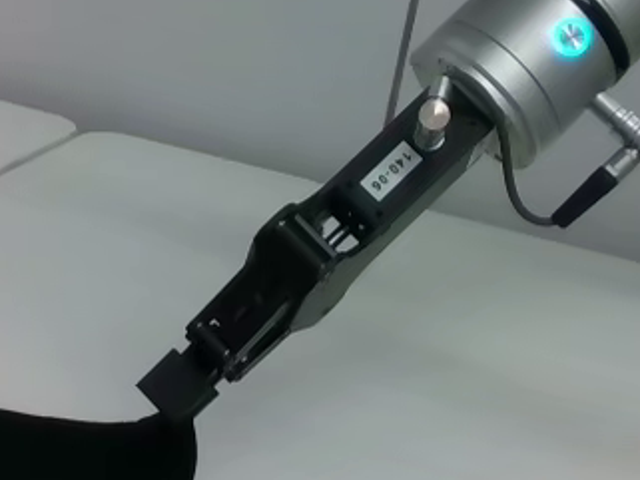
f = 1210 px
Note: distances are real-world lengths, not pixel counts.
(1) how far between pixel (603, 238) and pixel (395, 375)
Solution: About 28.7 centimetres
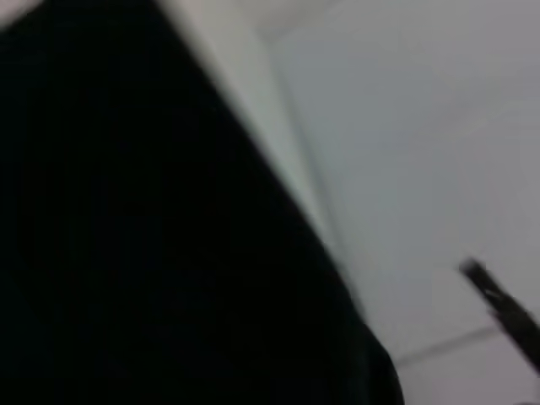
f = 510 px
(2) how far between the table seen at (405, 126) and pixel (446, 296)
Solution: About 30.0 centimetres
